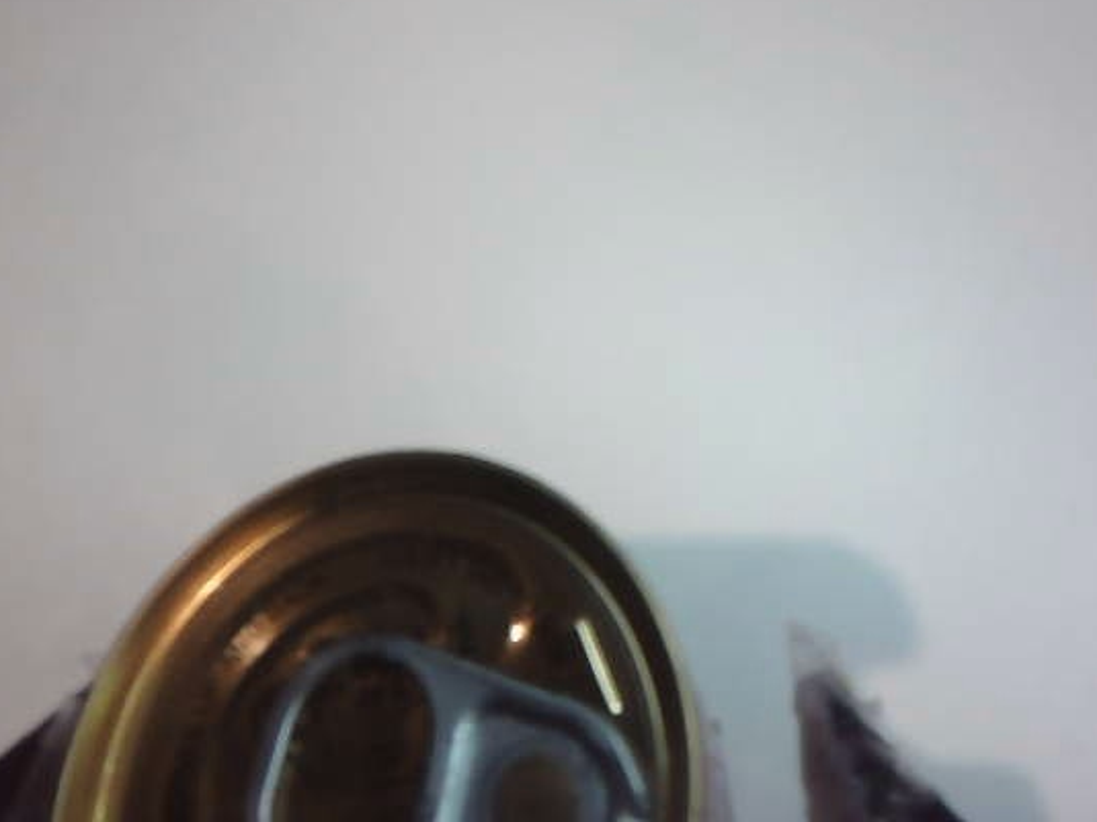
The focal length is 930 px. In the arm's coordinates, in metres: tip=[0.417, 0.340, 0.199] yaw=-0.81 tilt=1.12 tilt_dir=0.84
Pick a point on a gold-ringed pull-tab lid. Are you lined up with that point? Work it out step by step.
Gold-ringed pull-tab lid: at (390, 659)
Going straight down, the gripper lands at: (459, 689)
Error right in the image: about -0.001 m
Error up in the image: about -0.001 m
Image right, in the arm's axes = (cos(yaw), sin(yaw)) = (cos(-0.81), sin(-0.81)) = (0.689, -0.724)
Image up, in the arm's axes = (-sin(yaw), cos(yaw)) = (0.724, 0.689)
Move = error right * image right + error up * image up = -0.001 * (0.689, -0.724) + (-0.001) * (0.724, 0.689) = (-0.001, 0.000) m
Target = tip + move = (0.417, 0.340) + (-0.001, 0.000) = (0.416, 0.340) m
Length of the move = sqrt((-0.001)^2 + 0.000^2) = 0.001 m
Lined up (within 0.02 m)? 0.001 < 0.02, so yes
